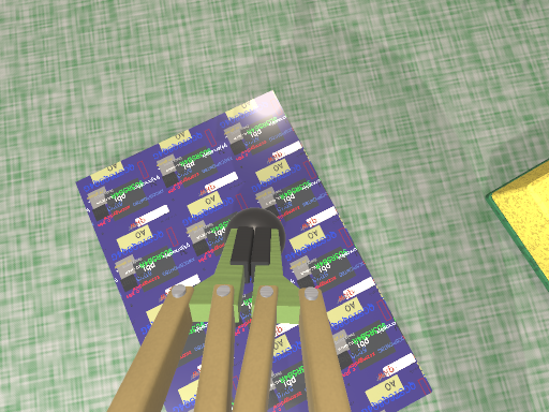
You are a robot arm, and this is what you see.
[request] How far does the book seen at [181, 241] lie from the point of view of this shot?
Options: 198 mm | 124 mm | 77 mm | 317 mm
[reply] 198 mm
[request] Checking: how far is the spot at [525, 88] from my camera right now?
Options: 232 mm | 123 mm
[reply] 232 mm
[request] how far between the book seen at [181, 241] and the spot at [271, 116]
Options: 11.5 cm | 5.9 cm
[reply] 11.5 cm
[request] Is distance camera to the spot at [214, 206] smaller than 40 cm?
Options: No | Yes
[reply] Yes
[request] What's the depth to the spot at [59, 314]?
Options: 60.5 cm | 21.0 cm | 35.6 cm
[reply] 21.0 cm
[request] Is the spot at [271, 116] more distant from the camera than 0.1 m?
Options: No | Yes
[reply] Yes
